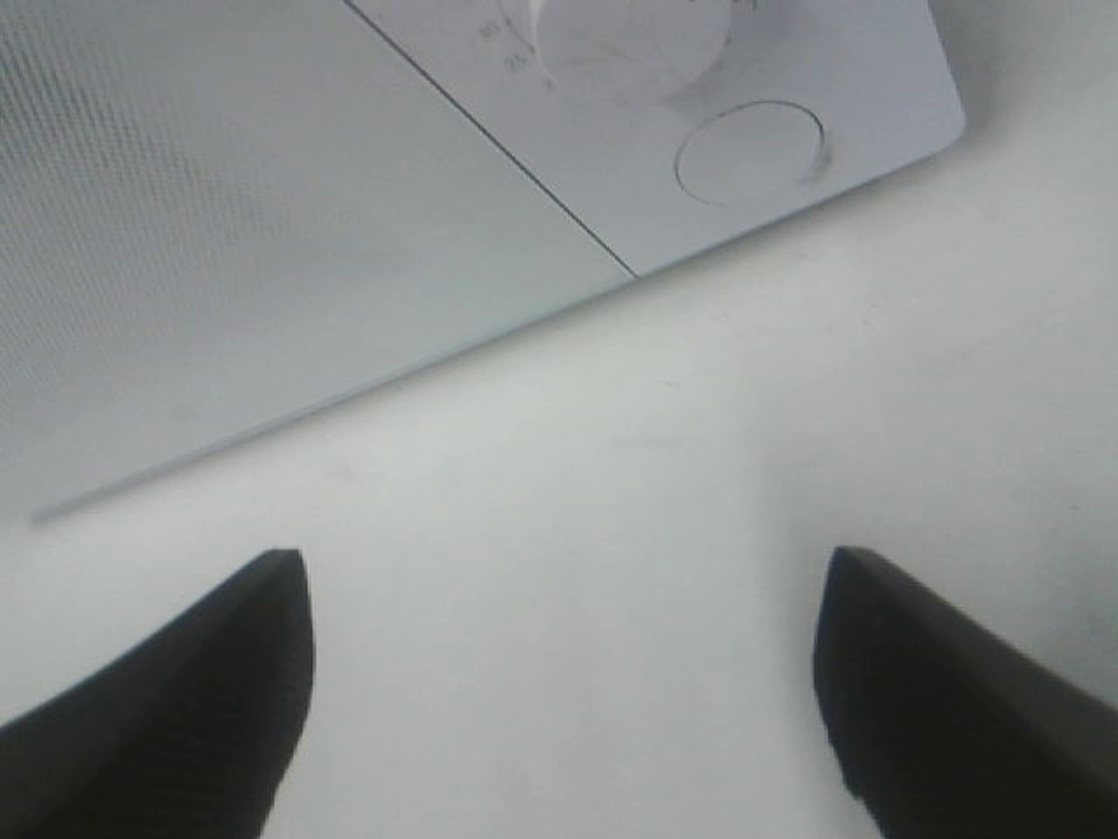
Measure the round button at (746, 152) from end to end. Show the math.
Actual span ~ 3.5 cm
Endpoints: (676, 176), (822, 128)
Apparent span = sqrt((822 - 676)**2 + (176 - 128)**2) = 154 px
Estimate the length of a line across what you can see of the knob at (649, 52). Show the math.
Actual span ~ 3.5 cm
Endpoints: (537, 52), (722, 52)
Apparent span = 722 - 537 = 185 px
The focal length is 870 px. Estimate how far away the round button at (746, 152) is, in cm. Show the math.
Distance = focal length * actual span / apparent span = 870 * 3.5 / 154 = 19.8 cm
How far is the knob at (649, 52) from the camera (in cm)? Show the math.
Distance = focal length * actual span / apparent span = 870 * 3.5 / 185 = 16.5 cm
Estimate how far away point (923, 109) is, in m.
0.20
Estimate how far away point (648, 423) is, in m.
0.26
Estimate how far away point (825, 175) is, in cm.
21.9
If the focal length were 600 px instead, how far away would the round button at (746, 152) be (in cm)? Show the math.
Distance = focal length * actual span / apparent span = 600 * 3.5 / 154 = 13.6 cm
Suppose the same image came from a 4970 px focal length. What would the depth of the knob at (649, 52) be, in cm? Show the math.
Distance = focal length * actual span / apparent span = 4970 * 3.5 / 185 = 94.0 cm
